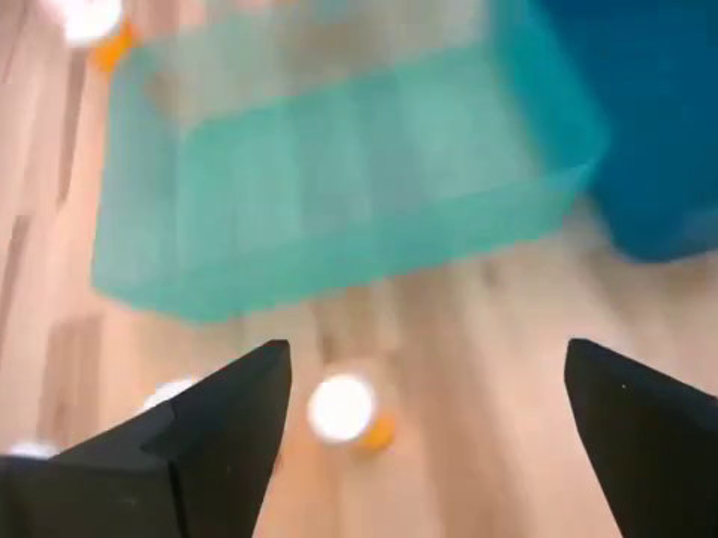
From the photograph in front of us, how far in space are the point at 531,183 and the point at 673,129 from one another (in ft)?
0.425

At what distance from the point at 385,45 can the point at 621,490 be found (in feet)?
1.164

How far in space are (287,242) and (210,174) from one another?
0.298ft

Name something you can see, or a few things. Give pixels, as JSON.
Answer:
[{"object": "white-capped bottle", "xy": [340, 410]}]

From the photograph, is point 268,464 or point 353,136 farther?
point 353,136

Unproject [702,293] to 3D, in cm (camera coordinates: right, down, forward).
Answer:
(17.1, 1.2, 23.5)

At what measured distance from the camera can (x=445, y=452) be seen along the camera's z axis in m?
0.233

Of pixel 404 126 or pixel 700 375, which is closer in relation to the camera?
pixel 700 375

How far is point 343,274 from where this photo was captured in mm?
268

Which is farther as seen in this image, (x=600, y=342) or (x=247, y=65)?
(x=247, y=65)

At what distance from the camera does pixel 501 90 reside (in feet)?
1.063

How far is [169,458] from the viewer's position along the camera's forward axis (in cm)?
6.0

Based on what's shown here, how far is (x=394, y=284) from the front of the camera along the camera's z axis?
27.8cm

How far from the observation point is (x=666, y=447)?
0.069m

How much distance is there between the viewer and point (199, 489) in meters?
0.067

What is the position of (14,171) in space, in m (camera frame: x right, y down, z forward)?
(-0.281, -0.080, 0.401)

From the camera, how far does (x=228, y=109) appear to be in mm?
374

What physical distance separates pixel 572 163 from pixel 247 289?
0.615 feet
